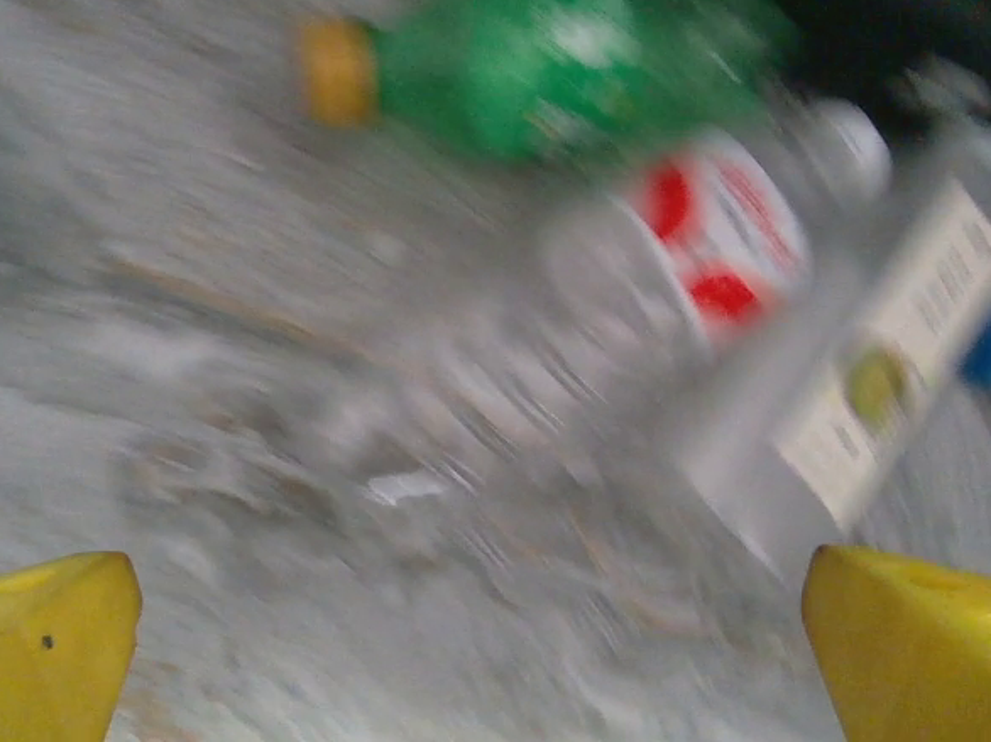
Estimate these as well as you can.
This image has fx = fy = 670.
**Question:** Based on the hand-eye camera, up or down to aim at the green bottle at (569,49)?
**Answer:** Up

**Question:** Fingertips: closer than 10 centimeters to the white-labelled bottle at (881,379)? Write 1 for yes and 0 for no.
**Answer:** 0

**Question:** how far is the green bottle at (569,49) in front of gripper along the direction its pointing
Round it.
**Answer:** 14 centimeters

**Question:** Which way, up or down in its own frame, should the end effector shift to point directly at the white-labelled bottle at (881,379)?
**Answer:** Down

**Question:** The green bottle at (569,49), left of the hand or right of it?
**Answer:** Right

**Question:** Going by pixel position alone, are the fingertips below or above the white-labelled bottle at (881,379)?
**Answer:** Below

